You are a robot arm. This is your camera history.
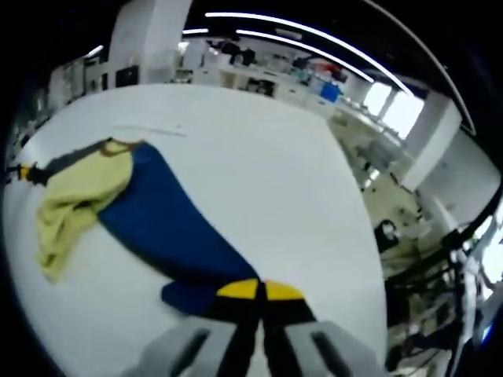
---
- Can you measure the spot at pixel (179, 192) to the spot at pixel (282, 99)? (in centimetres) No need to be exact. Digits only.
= 212
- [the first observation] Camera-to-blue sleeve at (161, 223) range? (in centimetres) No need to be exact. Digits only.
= 19
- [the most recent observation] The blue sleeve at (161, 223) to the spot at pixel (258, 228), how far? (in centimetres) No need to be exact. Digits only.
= 13
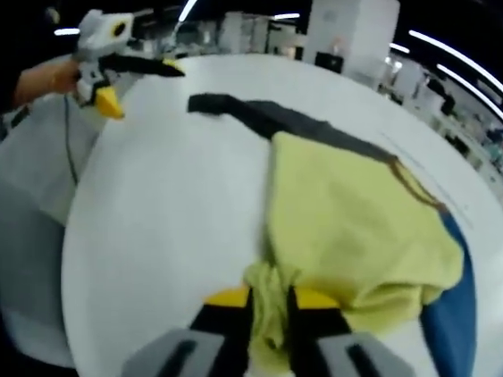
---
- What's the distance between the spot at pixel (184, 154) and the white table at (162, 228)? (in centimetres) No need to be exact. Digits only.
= 11
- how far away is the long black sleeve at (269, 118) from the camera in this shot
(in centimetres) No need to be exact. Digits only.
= 29
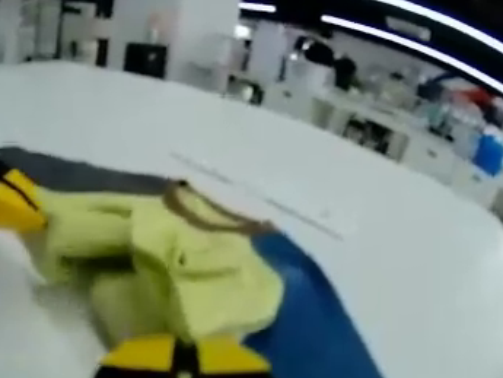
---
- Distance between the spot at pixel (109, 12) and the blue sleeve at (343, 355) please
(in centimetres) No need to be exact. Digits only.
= 365
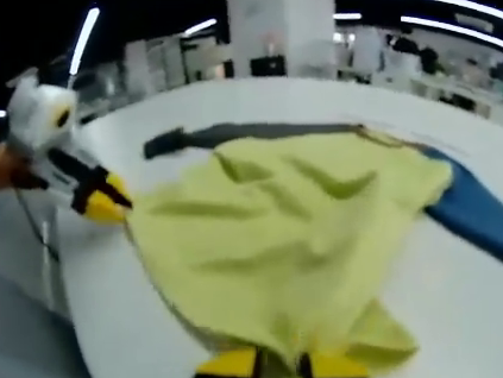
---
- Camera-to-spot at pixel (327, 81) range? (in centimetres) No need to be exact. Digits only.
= 111
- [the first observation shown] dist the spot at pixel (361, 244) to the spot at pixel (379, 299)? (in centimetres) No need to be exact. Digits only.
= 11
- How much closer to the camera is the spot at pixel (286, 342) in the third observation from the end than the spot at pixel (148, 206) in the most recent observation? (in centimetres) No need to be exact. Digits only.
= 19
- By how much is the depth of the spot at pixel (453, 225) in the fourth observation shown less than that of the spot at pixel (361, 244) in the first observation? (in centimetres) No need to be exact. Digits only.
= 8
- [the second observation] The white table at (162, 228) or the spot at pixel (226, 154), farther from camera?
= spot at pixel (226, 154)
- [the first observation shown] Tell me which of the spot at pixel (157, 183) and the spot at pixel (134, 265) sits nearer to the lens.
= spot at pixel (134, 265)
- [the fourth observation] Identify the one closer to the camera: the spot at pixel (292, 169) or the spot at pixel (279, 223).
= spot at pixel (279, 223)
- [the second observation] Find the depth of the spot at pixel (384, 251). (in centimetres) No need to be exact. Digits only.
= 13
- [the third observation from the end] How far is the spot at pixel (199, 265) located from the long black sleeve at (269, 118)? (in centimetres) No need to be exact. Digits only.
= 25
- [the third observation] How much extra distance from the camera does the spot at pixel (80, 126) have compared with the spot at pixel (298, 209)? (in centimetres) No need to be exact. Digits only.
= 9
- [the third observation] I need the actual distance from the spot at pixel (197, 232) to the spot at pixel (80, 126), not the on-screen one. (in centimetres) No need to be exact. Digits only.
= 38
